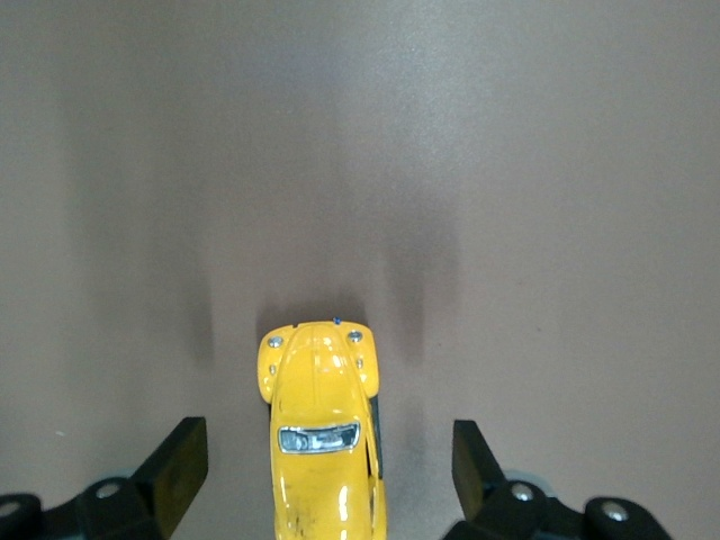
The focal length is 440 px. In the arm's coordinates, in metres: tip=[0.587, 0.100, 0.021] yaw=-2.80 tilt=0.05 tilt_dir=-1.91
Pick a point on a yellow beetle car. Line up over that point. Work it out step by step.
Yellow beetle car: pixel (318, 376)
Where the gripper would land: (334, 430)
Error right in the image ≈ -0.005 m
Error up in the image ≈ 0.021 m
Image right, in the arm's axes = (cos(yaw), sin(yaw)) = (cos(-2.80), sin(-2.80)) = (-0.942, -0.335)
Image up, in the arm's axes = (-sin(yaw), cos(yaw)) = (0.335, -0.942)
Move = error right × image right + error up × image up = -0.005 × (-0.942, -0.335) + 0.021 × (0.335, -0.942) = (0.012, -0.018) m
Goal = tip + move = (0.587, 0.100) + (0.012, -0.018) = (0.599, 0.082) m
Distance to move = √(0.012² + (-0.018)²) = 0.022 m
Lined up already (within 0.02 m)? 0.022 ≥ 0.02, so no
